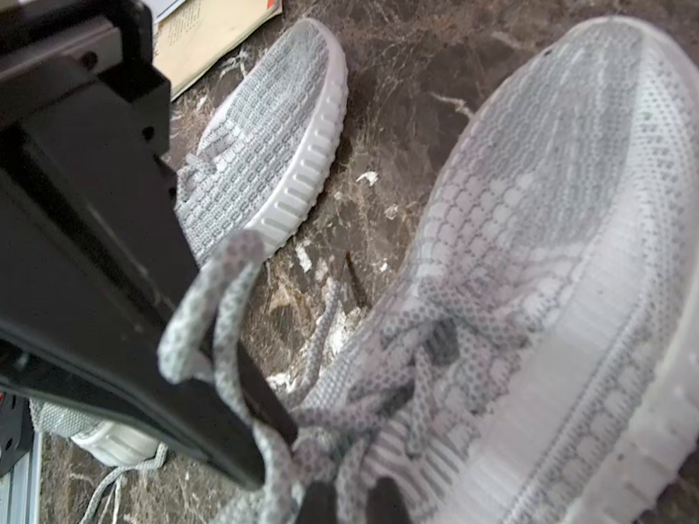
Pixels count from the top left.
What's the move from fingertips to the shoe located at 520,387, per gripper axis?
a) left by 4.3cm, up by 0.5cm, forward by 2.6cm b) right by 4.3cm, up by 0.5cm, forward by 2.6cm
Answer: b
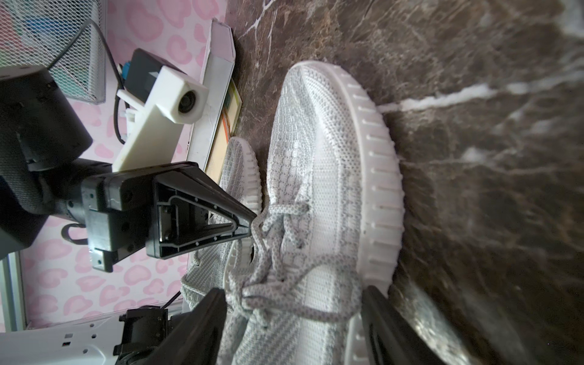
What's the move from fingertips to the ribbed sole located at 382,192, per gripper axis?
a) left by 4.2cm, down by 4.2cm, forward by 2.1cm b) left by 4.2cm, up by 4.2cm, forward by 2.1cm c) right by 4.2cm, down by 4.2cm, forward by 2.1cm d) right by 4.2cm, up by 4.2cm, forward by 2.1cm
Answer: d
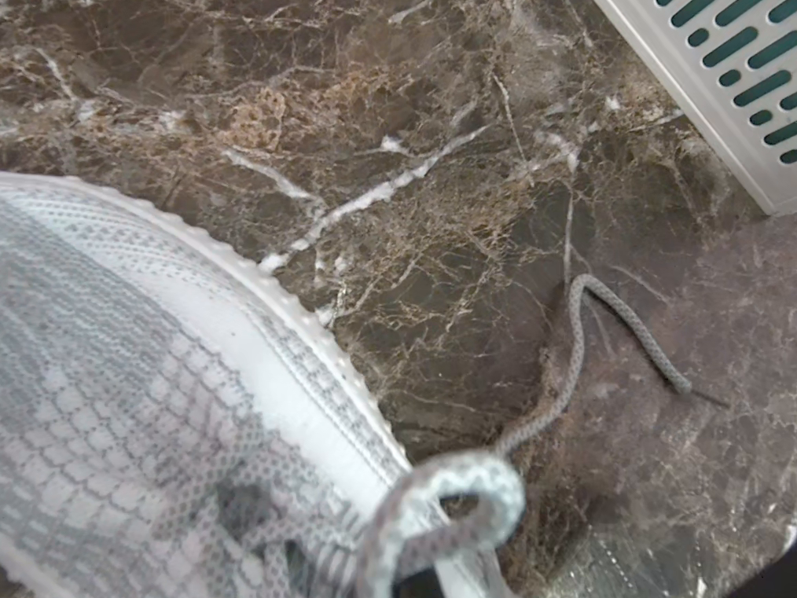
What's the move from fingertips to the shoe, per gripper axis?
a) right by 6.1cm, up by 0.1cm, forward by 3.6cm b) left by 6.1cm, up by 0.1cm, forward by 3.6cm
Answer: b
